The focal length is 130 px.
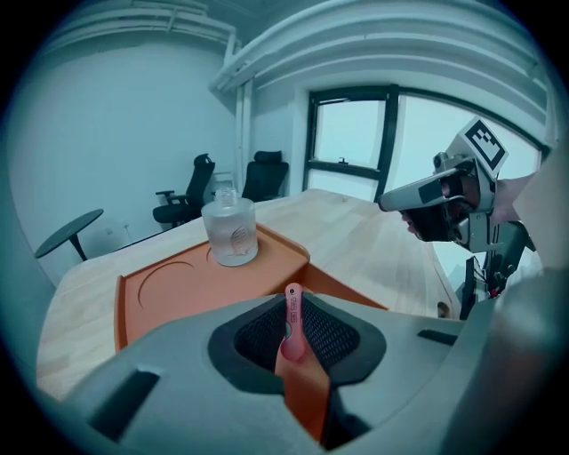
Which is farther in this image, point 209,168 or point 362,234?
point 209,168

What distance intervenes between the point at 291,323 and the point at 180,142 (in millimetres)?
2119

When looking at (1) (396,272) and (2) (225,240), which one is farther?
(1) (396,272)

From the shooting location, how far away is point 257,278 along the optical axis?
0.500 feet

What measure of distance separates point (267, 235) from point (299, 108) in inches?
64.08

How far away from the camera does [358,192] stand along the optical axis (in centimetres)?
133.6

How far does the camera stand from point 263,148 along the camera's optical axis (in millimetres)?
1624

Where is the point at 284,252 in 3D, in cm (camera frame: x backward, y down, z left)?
(-19.5, 3.8, 0.6)

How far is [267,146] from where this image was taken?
1.58m

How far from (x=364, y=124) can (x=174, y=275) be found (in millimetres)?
1695

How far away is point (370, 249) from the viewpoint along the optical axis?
33.0cm

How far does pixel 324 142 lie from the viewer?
1413mm

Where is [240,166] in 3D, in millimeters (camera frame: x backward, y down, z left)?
(-1715, -844, 659)

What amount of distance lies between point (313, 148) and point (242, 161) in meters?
0.95

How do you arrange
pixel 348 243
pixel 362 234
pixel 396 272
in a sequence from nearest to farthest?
pixel 396 272 → pixel 348 243 → pixel 362 234

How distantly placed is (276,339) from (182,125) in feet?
7.16

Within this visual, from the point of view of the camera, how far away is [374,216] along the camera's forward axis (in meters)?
0.55

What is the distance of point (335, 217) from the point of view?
1.681ft

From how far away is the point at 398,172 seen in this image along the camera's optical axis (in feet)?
3.33

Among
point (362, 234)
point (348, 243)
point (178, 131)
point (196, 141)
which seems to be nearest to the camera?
point (348, 243)

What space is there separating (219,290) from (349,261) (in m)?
0.27

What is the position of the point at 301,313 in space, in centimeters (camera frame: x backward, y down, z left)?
(-9.0, 6.4, -1.0)

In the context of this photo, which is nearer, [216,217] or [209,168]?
[216,217]
